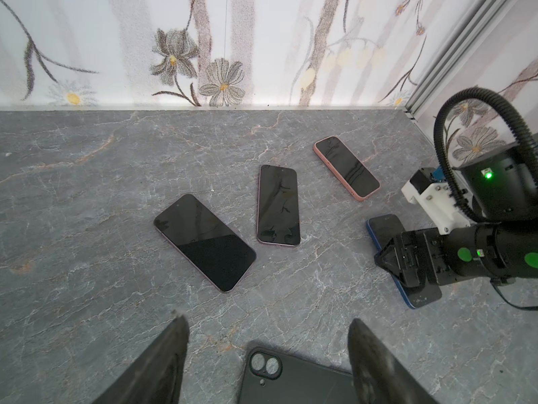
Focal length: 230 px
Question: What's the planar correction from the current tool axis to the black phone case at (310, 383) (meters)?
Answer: Right by 0.055 meters; down by 0.215 meters.

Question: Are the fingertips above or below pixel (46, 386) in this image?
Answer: Above.

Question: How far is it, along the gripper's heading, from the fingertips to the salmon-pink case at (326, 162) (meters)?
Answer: Approx. 0.384 meters.

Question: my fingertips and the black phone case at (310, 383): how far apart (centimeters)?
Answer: Approx. 23.8 centimeters.

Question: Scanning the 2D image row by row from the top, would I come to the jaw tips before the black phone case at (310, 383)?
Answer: Yes.

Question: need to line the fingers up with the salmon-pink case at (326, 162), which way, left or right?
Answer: Right.

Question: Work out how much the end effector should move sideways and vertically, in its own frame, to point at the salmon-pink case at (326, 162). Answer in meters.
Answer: Right by 0.131 meters; down by 0.056 meters.

